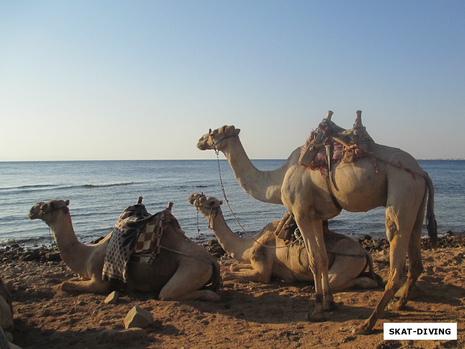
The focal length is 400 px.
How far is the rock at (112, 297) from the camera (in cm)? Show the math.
Endpoints: (117, 291), (107, 304)
Physical size ≈ 26.1 cm
Size in the image = √((117 − 107)² + (304 − 291)²) = 16 px
Distance = focal length × physical size ÷ size in the image = 400 × 26.1 ÷ 16 = 652.5 cm
